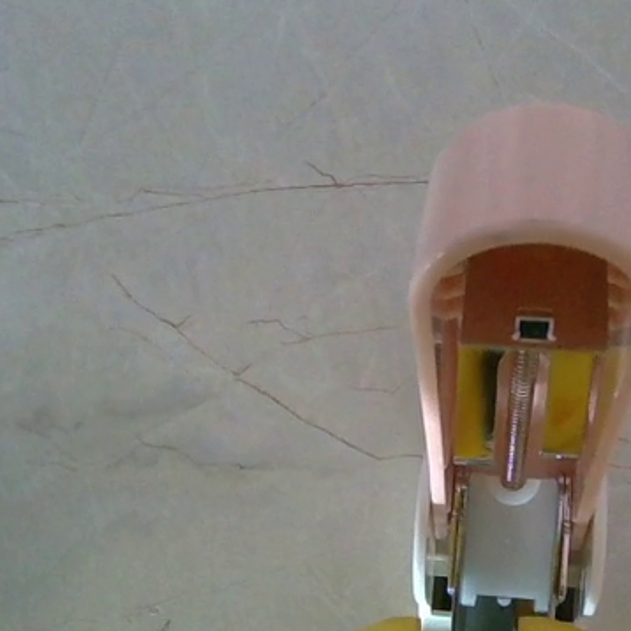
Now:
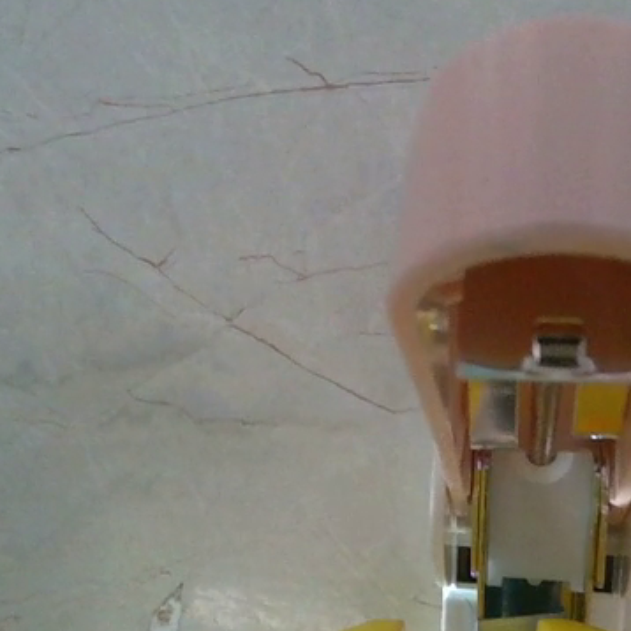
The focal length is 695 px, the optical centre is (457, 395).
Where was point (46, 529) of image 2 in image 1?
[42, 568]
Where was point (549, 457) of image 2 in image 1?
[519, 481]
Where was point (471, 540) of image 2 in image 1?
[448, 562]
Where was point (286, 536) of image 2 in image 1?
[273, 575]
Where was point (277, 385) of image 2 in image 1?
[275, 433]
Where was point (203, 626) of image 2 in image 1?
out of view
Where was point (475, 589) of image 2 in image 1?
[449, 615]
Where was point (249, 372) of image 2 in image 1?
[250, 421]
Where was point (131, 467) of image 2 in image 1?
[132, 508]
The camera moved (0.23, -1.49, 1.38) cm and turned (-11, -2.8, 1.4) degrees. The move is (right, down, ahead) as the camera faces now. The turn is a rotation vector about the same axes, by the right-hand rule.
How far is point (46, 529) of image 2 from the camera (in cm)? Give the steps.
In image 1: (42, 568)
Lens distortion: small
Corrected for the turn = (42, 568) rotated by (11, 2.8, -1.4) degrees = (100, 437)
Disparity in y = 437 - 529 = -92 px
Pixels from centre = 437 - 395 = 42 px
Depth = (focal length * move down - pixels from centre * move ahead) / disparity = (695 * (-1.49) - 42 * 1.38) / (-92) = (-1035.55 - 57.96) / (-92) = -1093.51 / (-92) = 11.9 cm
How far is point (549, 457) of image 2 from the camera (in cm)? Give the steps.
In image 1: (519, 481)
Lens distortion: small
Corrected for the turn = (519, 481) rotated by (11, 2.8, -1.4) degrees = (554, 345)
Disparity in y = 345 - 457 = -112 px
Pixels from centre = 345 - 395 = -50 px
Depth = (focal length * move down - pixels from centre * move ahead) / disparity = (695 * (-1.49) - (-50) * 1.38) / (-112) = (-1035.55 - (-69)) / (-112) = -966.55 / (-112) = 8.6 cm
